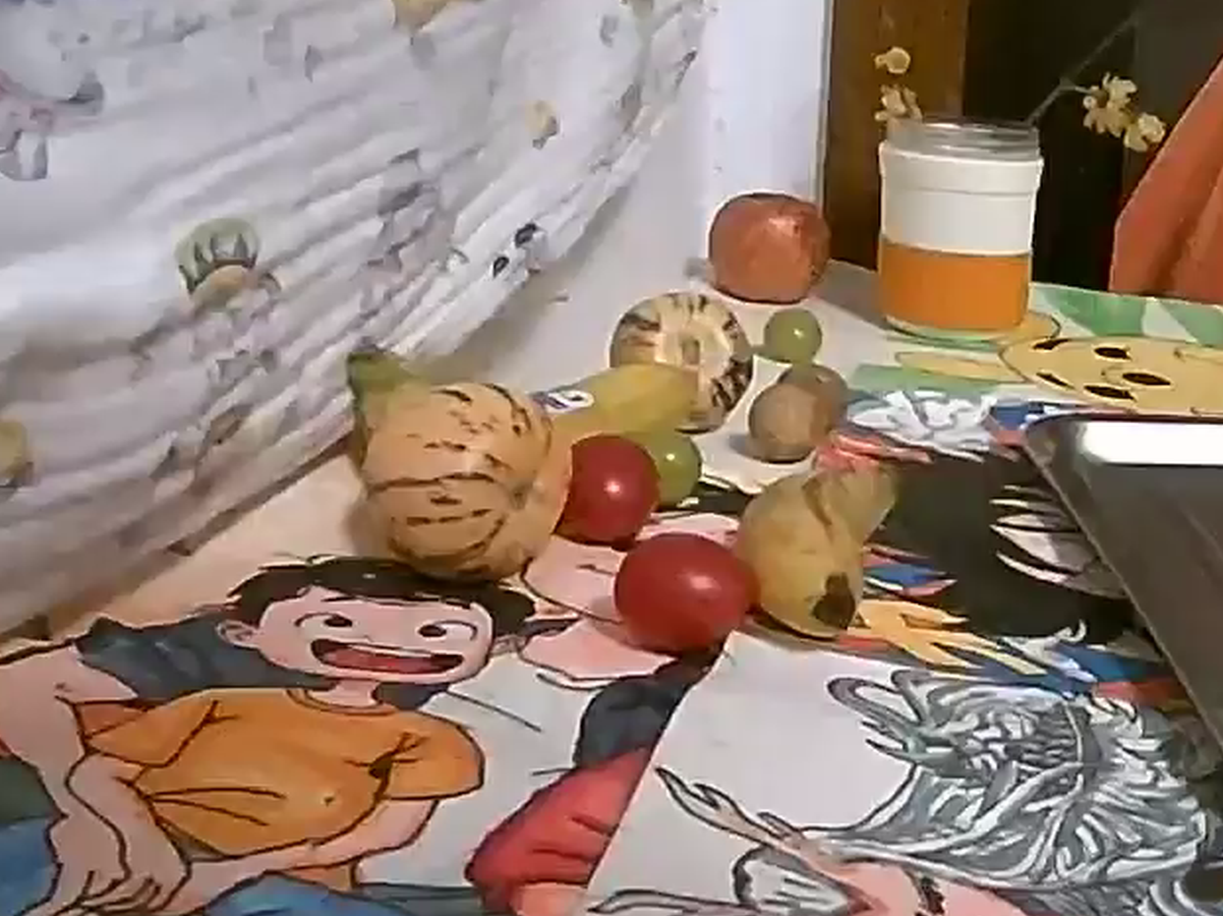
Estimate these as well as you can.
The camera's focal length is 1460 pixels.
Query: Thinking about the actual objects, which is larger, the striped yellow melon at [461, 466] or the tomato at [679, 590]?
Result: striped yellow melon
Query: which way does the striped yellow melon need to move to get to the tomato at [679, 590]? left or right?
Result: right
Query: Camera directions only: what left/right, up/down and forward/back move takes the small banana at [811, 529] to the tomato at [679, 590]? Measure in centimetres. Use signs: + is left and up and forward.
Result: [+3.2, -1.5, -0.2]
